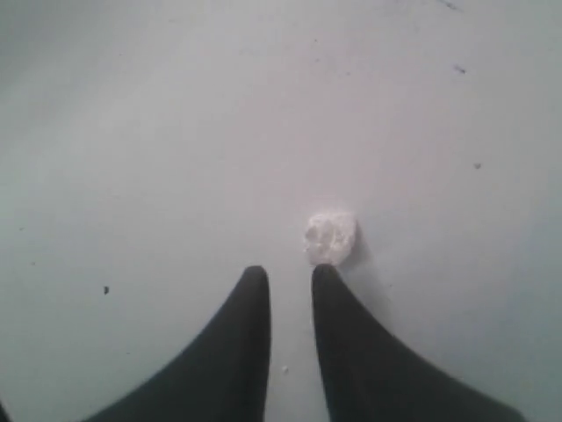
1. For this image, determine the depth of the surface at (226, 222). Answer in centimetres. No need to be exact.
about 18 centimetres
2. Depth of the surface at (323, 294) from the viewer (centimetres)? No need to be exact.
about 11 centimetres
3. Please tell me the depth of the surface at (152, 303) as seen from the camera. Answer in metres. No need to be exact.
about 0.18 metres
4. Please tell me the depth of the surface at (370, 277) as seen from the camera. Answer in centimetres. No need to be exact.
about 17 centimetres
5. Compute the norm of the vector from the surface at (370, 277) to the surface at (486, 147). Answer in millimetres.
about 66 millimetres
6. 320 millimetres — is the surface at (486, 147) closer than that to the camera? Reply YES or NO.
YES
